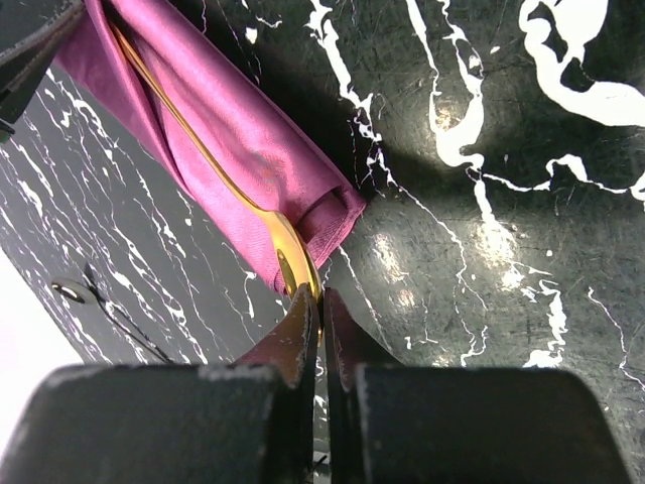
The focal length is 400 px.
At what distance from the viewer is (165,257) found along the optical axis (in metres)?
0.308

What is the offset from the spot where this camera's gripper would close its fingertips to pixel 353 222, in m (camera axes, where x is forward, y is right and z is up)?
(0.023, 0.013, 0.030)

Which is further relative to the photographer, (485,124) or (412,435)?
(485,124)

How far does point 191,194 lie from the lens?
209 mm

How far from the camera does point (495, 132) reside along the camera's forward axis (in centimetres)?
13.7

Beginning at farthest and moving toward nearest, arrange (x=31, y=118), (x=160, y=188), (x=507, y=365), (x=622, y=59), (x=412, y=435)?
(x=31, y=118) > (x=160, y=188) > (x=507, y=365) > (x=622, y=59) > (x=412, y=435)

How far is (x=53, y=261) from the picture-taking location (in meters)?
0.465

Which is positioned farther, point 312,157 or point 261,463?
point 312,157

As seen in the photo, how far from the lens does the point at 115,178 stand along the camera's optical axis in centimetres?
29.5

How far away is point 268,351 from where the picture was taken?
3.43 inches

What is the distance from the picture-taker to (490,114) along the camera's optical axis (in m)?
0.135

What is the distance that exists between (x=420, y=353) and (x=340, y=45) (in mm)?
151

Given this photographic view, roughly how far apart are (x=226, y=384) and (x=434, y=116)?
136 mm

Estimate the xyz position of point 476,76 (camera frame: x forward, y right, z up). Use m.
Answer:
(0.132, 0.050, 0.057)

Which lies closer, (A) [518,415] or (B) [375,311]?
(A) [518,415]

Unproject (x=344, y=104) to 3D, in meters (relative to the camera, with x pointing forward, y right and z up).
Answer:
(0.164, 0.007, 0.059)

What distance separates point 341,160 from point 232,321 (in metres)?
0.173

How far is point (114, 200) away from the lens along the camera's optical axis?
312 millimetres

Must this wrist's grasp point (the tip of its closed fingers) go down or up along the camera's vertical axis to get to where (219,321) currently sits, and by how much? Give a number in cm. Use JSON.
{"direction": "down", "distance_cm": 3.9}

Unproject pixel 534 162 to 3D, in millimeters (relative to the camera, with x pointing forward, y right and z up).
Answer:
(135, 71, 29)

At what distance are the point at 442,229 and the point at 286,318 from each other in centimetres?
8.6

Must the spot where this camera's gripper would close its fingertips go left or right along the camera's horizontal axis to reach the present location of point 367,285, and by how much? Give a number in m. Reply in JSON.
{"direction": "right", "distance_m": 0.023}

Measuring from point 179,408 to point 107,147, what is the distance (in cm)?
30.0

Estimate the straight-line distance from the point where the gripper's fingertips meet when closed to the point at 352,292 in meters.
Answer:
0.066

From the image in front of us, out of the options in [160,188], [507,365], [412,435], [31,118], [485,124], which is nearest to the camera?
[412,435]

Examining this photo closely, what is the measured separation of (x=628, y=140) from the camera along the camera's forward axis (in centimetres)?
11.8
